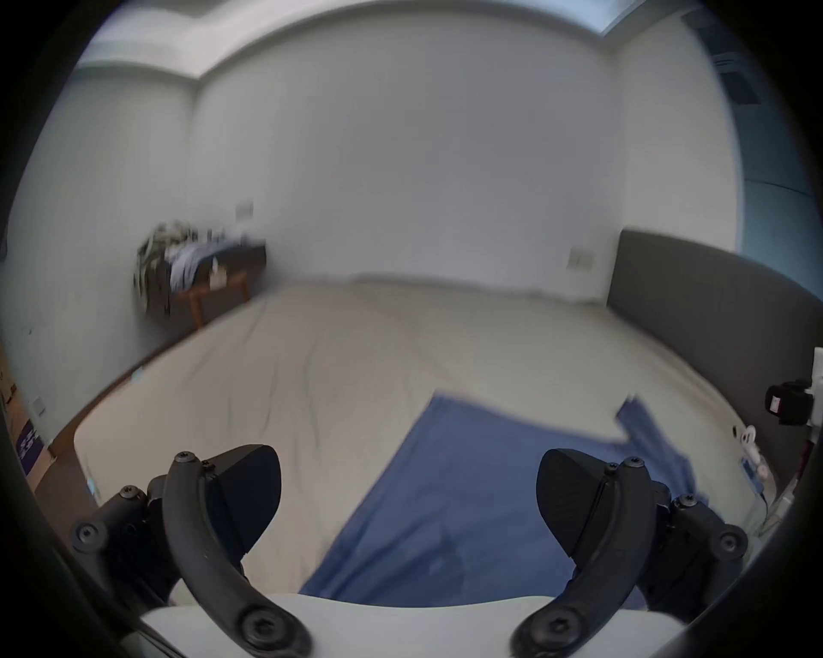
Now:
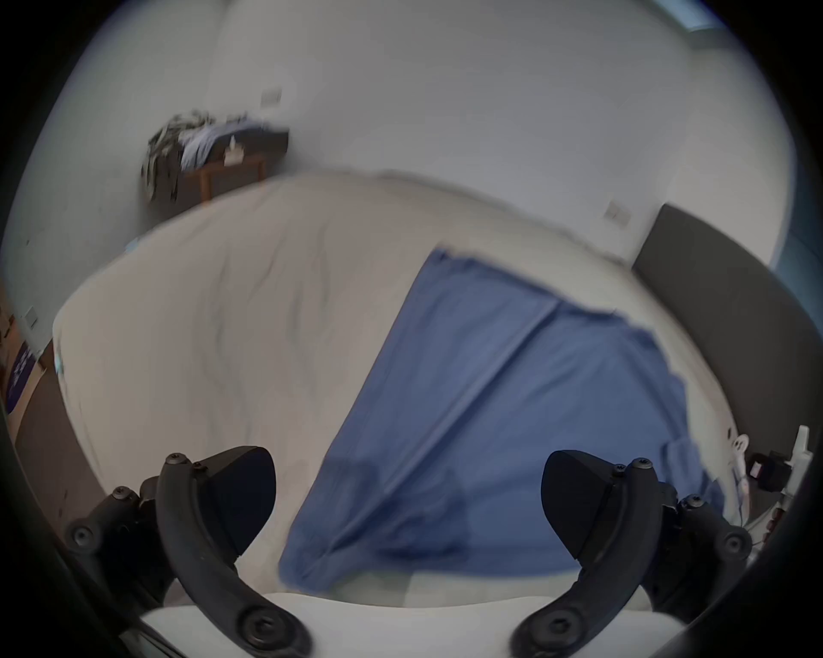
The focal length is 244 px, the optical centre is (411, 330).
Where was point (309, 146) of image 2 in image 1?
[285, 258]
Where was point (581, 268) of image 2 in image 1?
[553, 332]
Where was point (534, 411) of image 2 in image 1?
[502, 509]
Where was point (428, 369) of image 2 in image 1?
[407, 493]
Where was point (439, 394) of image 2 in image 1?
[418, 513]
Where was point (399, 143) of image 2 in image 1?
[366, 246]
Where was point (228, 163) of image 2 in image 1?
[213, 287]
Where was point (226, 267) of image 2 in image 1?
[232, 414]
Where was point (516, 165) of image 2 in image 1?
[475, 244]
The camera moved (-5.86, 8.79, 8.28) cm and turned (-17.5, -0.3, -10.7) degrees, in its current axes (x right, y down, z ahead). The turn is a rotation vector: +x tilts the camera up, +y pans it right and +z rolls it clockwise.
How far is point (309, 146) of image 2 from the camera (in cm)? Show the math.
Same point in image 1: (285, 258)
Lens distortion: too large to triangulate
Depth by eye ≈ 111.2 cm
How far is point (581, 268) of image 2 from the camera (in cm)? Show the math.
Same point in image 1: (553, 332)
Lens distortion: too large to triangulate
Depth by eye ≈ 76.3 cm
